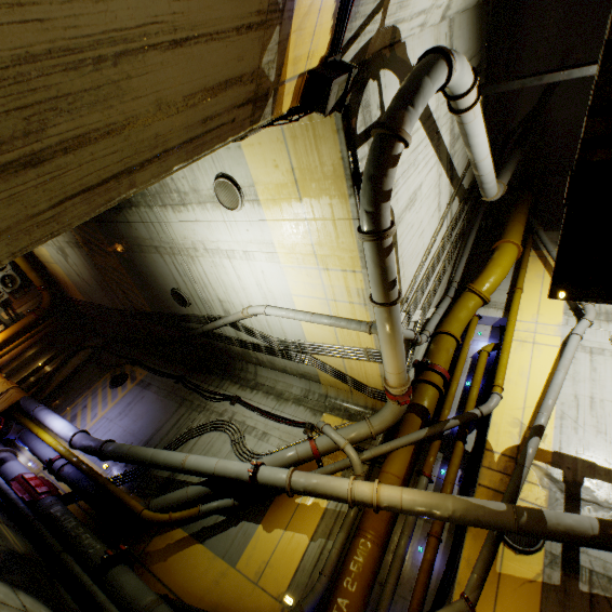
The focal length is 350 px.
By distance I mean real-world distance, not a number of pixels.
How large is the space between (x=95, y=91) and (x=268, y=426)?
389 inches

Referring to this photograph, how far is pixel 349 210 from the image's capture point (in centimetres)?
652

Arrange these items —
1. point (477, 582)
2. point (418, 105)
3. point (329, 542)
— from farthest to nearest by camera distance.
1. point (329, 542)
2. point (477, 582)
3. point (418, 105)

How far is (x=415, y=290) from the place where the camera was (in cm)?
982

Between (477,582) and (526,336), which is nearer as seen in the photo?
(477,582)

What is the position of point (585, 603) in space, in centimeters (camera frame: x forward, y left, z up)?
(603, -487, -521)

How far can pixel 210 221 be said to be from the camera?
8686 mm

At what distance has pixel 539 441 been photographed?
7.95 meters

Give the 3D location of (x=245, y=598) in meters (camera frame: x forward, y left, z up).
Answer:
(7.20, 1.29, -6.28)

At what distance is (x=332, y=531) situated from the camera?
7851 millimetres

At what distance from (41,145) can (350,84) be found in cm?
404

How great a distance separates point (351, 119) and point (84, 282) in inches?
597

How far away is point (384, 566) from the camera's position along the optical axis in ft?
24.5

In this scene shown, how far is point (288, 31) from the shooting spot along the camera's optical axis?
3483 millimetres

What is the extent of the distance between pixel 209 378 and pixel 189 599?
6.79 meters

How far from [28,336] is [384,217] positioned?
18.2 metres

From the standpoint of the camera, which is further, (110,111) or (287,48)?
(287,48)

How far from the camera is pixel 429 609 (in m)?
6.73

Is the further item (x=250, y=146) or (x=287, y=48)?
(x=250, y=146)

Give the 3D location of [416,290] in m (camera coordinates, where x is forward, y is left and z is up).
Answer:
(9.81, -3.09, 0.42)

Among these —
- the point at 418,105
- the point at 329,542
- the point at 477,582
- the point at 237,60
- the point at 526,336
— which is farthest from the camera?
the point at 526,336

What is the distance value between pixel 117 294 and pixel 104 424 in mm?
5446

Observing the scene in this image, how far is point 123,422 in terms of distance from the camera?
1226cm
